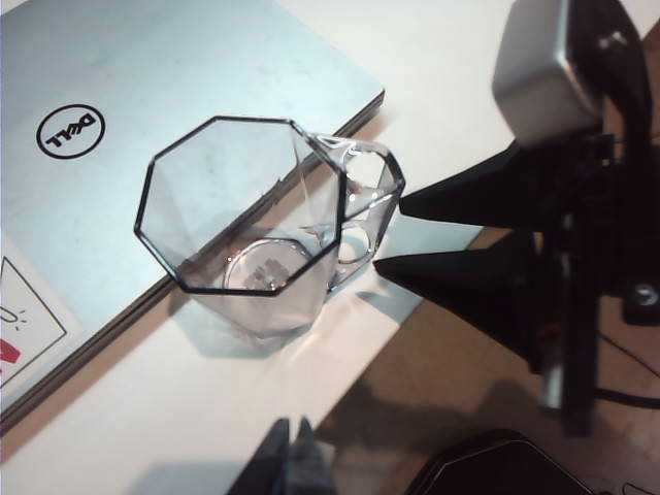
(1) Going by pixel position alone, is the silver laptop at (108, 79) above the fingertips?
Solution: yep
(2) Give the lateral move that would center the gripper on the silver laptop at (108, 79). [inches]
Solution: 5.5 in to the left
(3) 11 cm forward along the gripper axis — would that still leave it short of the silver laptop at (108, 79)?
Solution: yep
